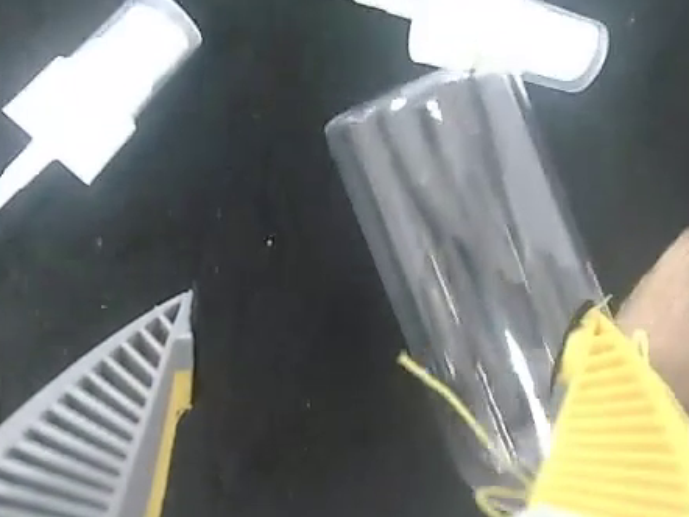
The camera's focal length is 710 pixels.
Point column 150, row 0 appears at a camera distance of 17.2 centimetres.
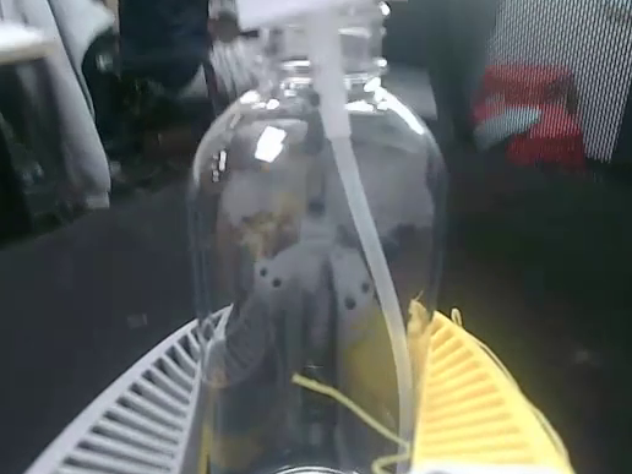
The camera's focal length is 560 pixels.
Point column 119, row 325 appears at a camera distance of 33.6 centimetres.
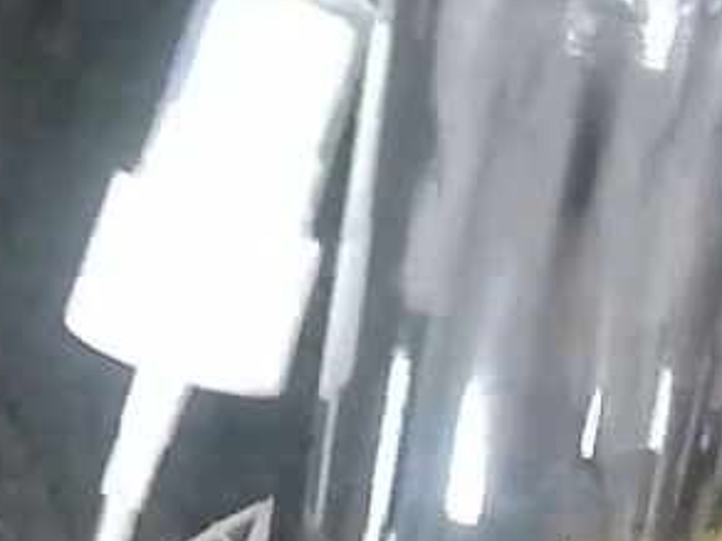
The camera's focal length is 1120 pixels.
Point column 97, row 142 appears at a camera distance of 14.3 centimetres.
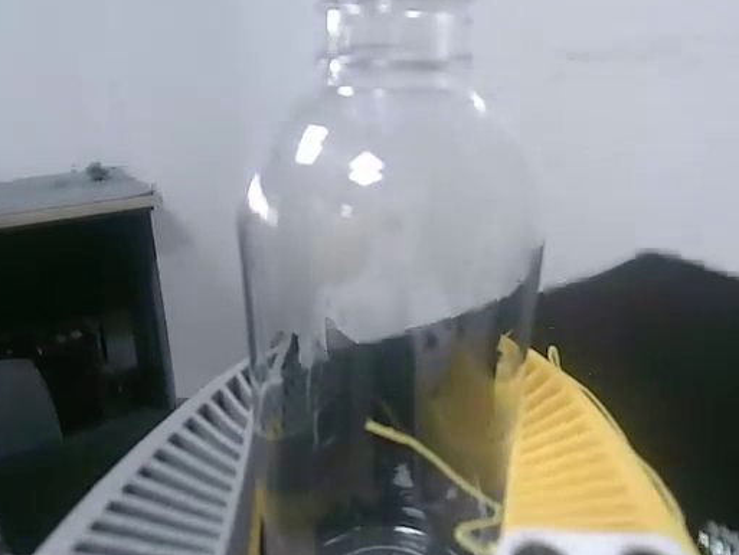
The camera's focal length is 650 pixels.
Point column 686, row 100 appears at a camera distance of 40.6 centimetres.
